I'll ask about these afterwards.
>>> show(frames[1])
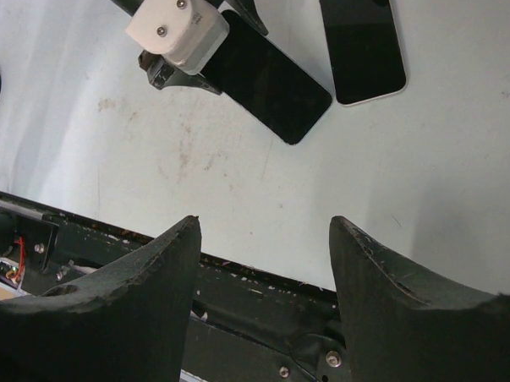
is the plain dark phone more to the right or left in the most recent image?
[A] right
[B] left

A

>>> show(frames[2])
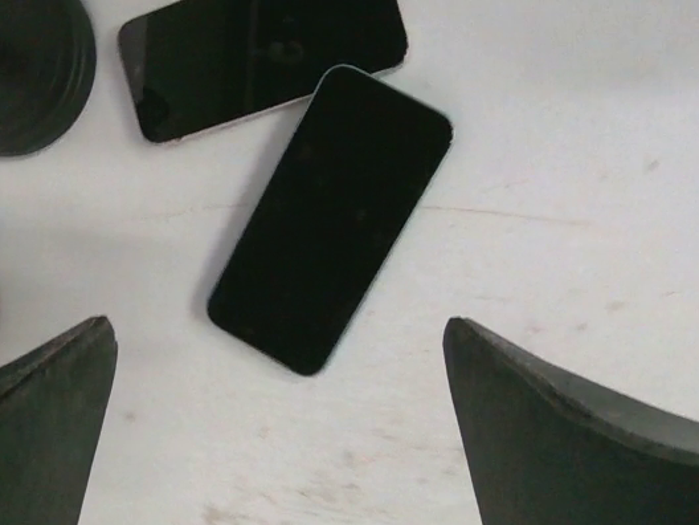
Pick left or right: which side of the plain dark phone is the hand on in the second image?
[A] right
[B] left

A

